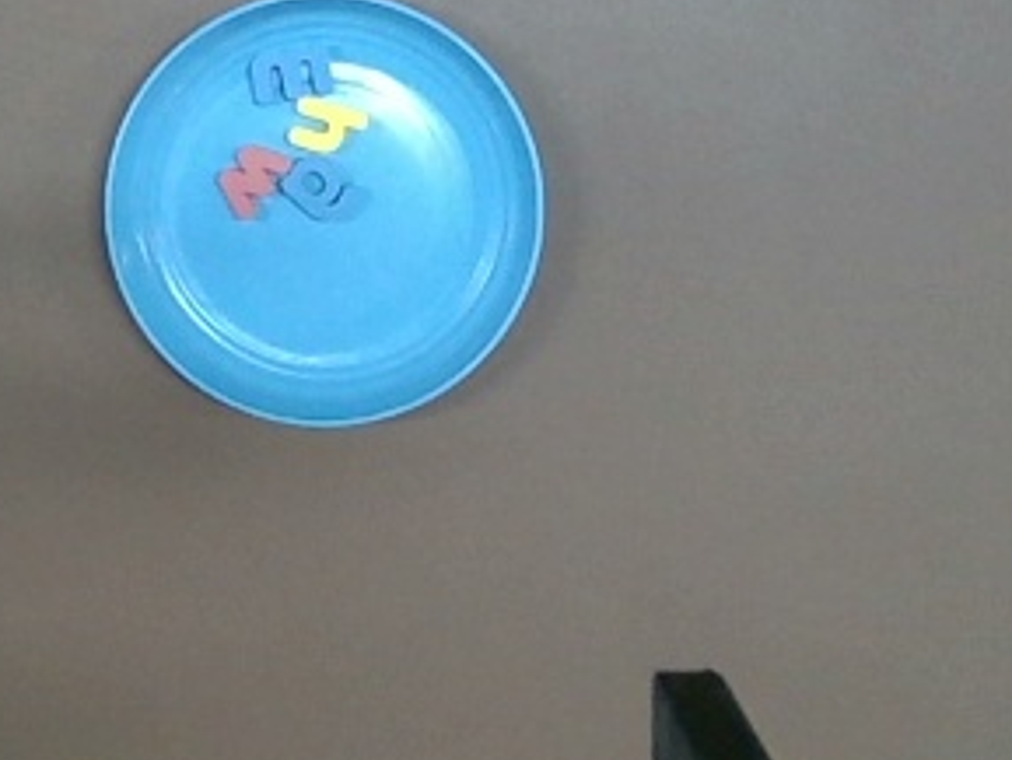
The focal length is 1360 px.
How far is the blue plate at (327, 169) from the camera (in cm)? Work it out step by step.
Real size: about 19.6 cm
Edge pixels: (106, 210), (541, 210)
Apparent size = 541 - 106 = 435 px
Depth = focal length * real size / apparent size = 1360 * 19.6 / 435 = 61.3 cm
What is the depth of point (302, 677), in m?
0.656
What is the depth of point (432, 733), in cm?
65.8
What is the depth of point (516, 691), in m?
0.655
